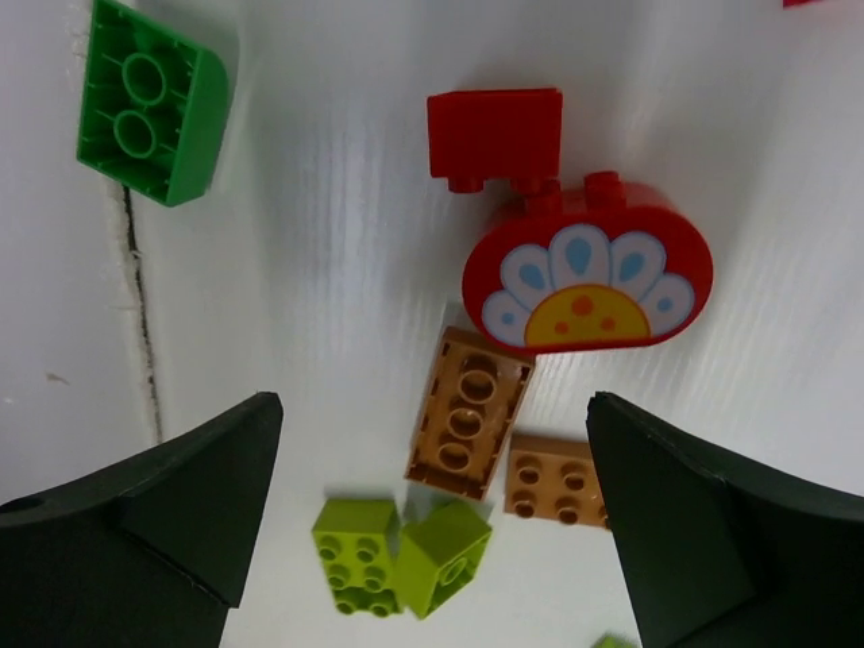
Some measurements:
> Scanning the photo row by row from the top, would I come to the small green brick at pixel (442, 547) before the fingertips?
No
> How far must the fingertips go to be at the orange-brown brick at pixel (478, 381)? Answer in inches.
Approximately 1.5 inches
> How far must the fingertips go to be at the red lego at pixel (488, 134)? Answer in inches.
Approximately 2.9 inches
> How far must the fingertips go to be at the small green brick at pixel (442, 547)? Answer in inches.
Approximately 2.9 inches
